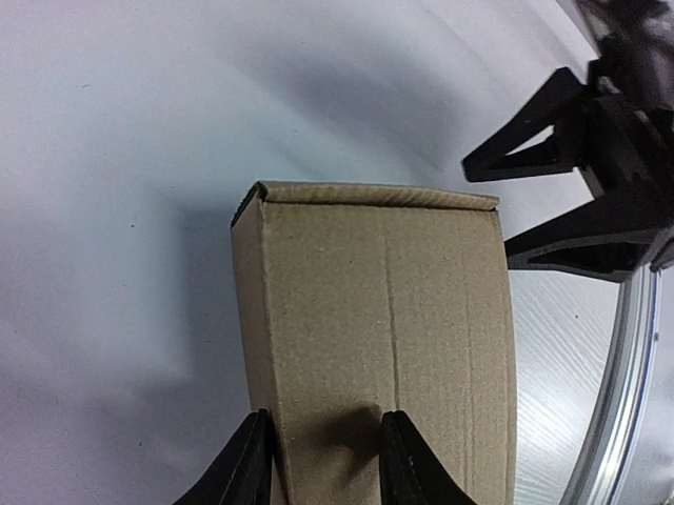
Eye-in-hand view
Query: Verify: the point at (362, 194) has smaller depth from the camera than the point at (599, 105).
Result: Yes.
Query: Ranking the point at (42, 365) and the point at (254, 78) by distance from the camera, which comes out farther? Answer in a sentence.
Result: It would be the point at (254, 78).
Query: What's the camera depth reading for the point at (560, 297)? In inches, please. Tell me briefly.
Result: About 8.7 inches from the camera.
